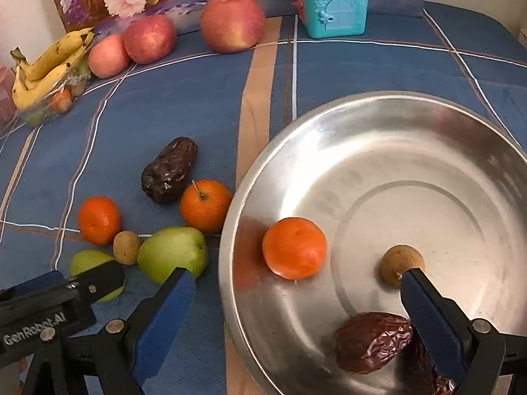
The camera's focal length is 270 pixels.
**After rotating the image 360 degrees, does the small brown round fruit seen at [399, 259] appear to the left of the tangerine seen at [293, 244]?**
no

**Of the right or left border of the picture, which does the silver bowl seen at [384, 170] sit away from?**
left

**A box must be placed so both the small brown round fruit seen at [399, 259] and the tangerine seen at [293, 244] are to its right in the image. Which one should it sit just beside, the small brown round fruit seen at [399, 259] or the tangerine seen at [293, 244]?**
the tangerine

